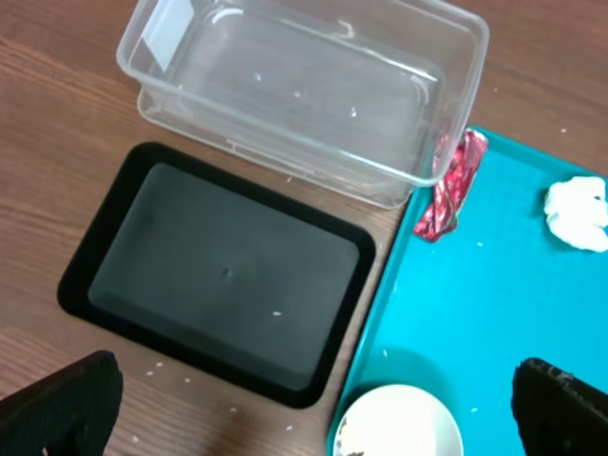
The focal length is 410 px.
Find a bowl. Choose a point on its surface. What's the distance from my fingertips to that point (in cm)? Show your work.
Where the fingertips would meet: at (314, 375), depth ≈ 9.5 cm
Bowl: at (398, 423), depth ≈ 40.5 cm
Forward = object depth − fingertip depth = 40.5 − 9.5 = 31.0 cm
Right of the fingertips ≈ 7.9 cm
Down from the fingertips ≈ 15.8 cm
Total distance = √(forward² + right² + down²) = √(31.0² + 7.9² + 15.8²) = 35.7 cm
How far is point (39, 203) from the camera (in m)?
0.429
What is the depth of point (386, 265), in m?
0.437
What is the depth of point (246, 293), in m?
0.428
